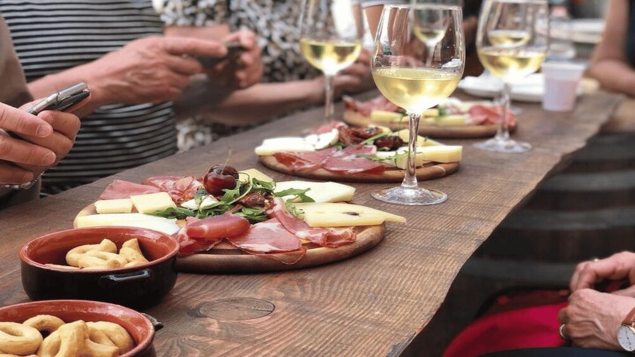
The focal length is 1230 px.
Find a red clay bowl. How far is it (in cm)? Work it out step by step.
Pixel: (100, 280)
Endpoints: (21, 268), (175, 270)
Apparent size = √((175 - 21)² + (270 - 268)²) = 154 px
True size ≈ 12.2 cm
Distance from the camera = focal length × true size / apparent size = 1230 × 12.2 / 154 = 97.4 cm
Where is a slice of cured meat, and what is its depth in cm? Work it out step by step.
Pixel: (311, 232)
Endpoints: (269, 211), (349, 243)
Apparent size = √((349 - 269)² + (243 - 211)²) = 86 px
True size ≈ 7.9 cm
Distance from the camera = focal length × true size / apparent size = 1230 × 7.9 / 86 = 113.0 cm
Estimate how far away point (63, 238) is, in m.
1.014
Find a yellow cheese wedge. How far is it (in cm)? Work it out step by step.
Pixel: (343, 214)
Endpoints: (296, 209), (405, 218)
Apparent size = √((405 - 296)² + (218 - 209)²) = 109 px
True size ≈ 10.3 cm
Distance from the camera = focal length × true size / apparent size = 1230 × 10.3 / 109 = 116.2 cm
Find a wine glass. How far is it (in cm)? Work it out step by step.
Pixel: (417, 78)
Endpoints: (407, 203), (422, 4)
Apparent size = √((422 - 407)² + (203 - 4)²) = 200 px
True size ≈ 20.9 cm
Distance from the camera = focal length × true size / apparent size = 1230 × 20.9 / 200 = 128.5 cm
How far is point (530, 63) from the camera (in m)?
1.658
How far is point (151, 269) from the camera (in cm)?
96.9
